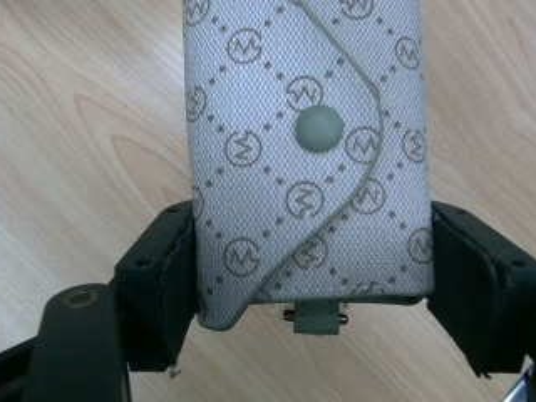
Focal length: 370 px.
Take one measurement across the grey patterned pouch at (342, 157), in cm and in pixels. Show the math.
Real size ≈ 5.4 cm
Edges: (192, 165), (424, 153)
Size in pixels = √((424 − 192)² + (165 − 153)²) = 232 px
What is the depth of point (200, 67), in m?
0.083
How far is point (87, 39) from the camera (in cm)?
19.3
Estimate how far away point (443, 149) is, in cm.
21.7
